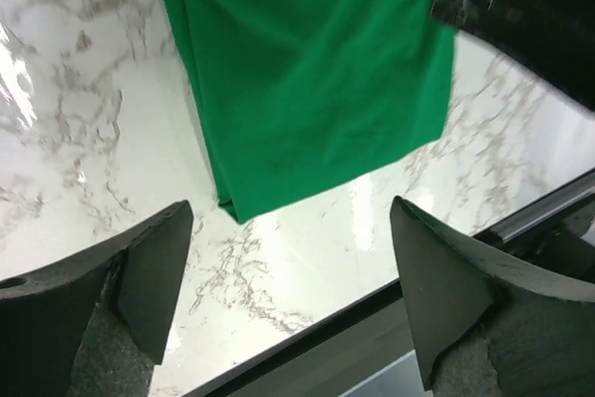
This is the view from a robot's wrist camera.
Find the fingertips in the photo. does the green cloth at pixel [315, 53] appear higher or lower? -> higher
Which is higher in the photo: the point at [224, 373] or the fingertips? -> the fingertips
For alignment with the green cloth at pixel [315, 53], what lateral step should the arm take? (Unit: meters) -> right by 0.013 meters
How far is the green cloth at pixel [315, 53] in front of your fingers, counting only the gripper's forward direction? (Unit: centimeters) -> 8.3 centimeters
